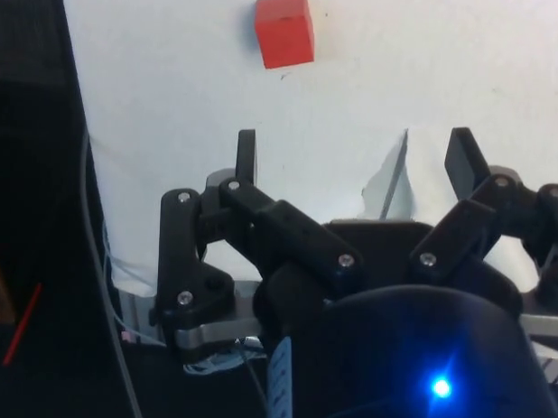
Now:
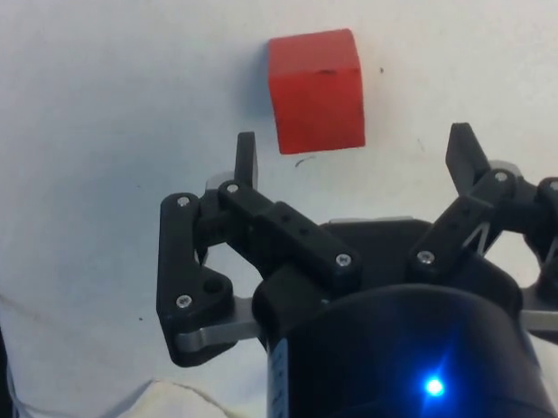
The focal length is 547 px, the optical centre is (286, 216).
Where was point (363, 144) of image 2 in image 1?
[313, 61]
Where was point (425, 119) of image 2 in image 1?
[358, 45]
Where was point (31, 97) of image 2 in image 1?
[118, 43]
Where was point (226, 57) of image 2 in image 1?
[232, 12]
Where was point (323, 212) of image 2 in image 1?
[301, 110]
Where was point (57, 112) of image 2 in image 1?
[134, 52]
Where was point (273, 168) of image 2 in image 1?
[265, 83]
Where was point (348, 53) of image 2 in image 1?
[299, 7]
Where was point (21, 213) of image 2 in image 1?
[113, 119]
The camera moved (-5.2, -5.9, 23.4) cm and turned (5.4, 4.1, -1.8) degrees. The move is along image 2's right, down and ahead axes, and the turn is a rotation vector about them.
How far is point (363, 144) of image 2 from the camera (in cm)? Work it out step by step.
Same point in image 1: (313, 61)
Lens distortion: small
Without the rotation = (313, 61) rotated by (-5.4, -4.1, 1.8) degrees = (278, 116)
Parallax in x = 278 − 363 = -85 px
Pixels from centre = 278 − 286 = -8 px
Depth = (focal length × move right − pixels from centre × move ahead) ÷ parallax = (547 × (-5.2) − (-8) × 23.4) ÷ (-85) = (-2844.4 − (-187.2)) ÷ (-85) = -2657.2 ÷ (-85) = 31.3 cm
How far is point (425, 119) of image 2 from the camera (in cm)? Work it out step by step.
Same point in image 1: (358, 45)
Lens distortion: small
Without the rotation = (358, 45) rotated by (-5.4, -4.1, 1.8) degrees = (322, 103)
Parallax in x = 322 − 425 = -103 px
Pixels from centre = 322 − 286 = 36 px
Depth = (focal length × move right − pixels from centre × move ahead) ÷ parallax = (547 × (-5.2) − 36 × 23.4) ÷ (-103) = (-2844.4 − 842.4) ÷ (-103) = -3686.8 ÷ (-103) = 35.8 cm
